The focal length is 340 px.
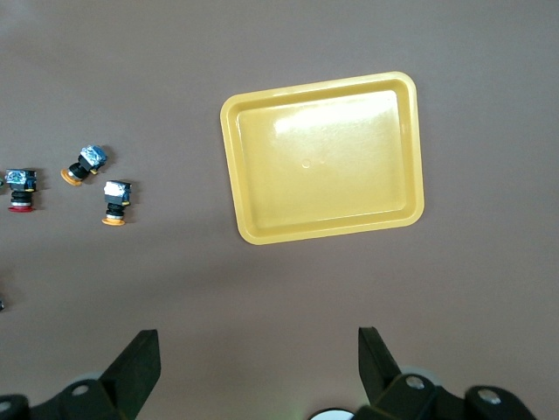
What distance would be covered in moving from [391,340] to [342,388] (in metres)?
0.143

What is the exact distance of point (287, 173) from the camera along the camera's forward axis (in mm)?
621

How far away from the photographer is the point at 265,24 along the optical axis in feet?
1.897

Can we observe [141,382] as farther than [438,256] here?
No

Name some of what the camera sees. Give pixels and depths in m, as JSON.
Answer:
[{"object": "yellow tray", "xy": [324, 157], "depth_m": 0.614}]

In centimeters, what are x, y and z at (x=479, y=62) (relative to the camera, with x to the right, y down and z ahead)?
(34.1, -25.6, 57.6)

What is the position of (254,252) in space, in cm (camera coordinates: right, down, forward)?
(-5.2, 7.8, 64.9)

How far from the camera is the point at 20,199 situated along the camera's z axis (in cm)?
62.2

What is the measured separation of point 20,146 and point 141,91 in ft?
0.849

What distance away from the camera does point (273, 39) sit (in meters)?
0.582

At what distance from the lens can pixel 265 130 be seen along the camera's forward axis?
2.000ft

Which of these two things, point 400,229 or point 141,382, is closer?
point 141,382

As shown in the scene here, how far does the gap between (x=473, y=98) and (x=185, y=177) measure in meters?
0.534

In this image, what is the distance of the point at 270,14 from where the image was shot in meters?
0.575

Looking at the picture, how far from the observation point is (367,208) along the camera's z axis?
24.70 inches

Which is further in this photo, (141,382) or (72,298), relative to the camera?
(72,298)

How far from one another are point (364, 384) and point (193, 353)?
0.633m

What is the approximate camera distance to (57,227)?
25.77 inches
